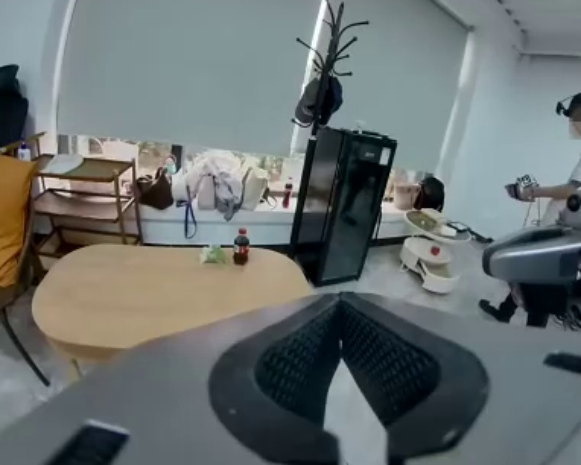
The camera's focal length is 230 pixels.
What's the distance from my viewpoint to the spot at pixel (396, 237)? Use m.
2.25 m.
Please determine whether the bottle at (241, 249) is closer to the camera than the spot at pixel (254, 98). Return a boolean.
True
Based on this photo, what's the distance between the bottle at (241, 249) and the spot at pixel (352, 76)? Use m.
1.52 m.
